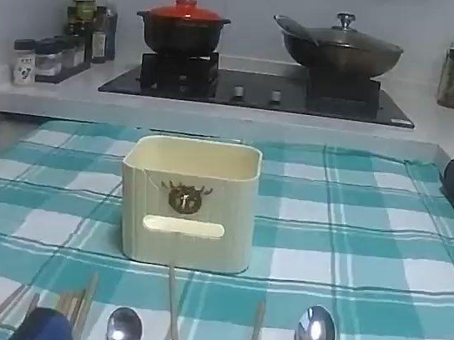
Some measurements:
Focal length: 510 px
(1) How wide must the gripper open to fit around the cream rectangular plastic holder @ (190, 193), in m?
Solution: 0.150m.
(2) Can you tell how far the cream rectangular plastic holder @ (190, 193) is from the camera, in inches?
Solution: 22.3in.
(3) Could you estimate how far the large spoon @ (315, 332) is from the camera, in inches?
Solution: 19.2in.
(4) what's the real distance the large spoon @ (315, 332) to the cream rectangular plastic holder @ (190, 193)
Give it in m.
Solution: 0.206m.
